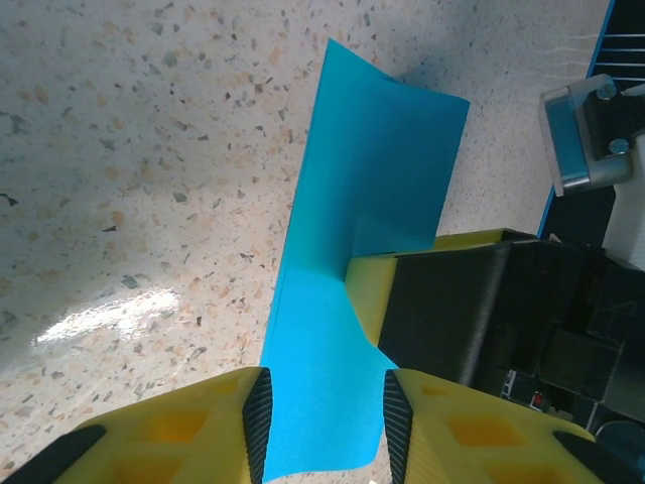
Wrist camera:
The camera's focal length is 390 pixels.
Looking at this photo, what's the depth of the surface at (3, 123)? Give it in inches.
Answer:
3.0 in.
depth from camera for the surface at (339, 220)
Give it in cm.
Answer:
16.6 cm.
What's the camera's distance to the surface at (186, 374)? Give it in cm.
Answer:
13.0 cm.
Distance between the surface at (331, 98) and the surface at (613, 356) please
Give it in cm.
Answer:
12.4 cm.
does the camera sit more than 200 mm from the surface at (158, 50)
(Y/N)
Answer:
N.
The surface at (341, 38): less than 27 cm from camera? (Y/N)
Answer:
Y.
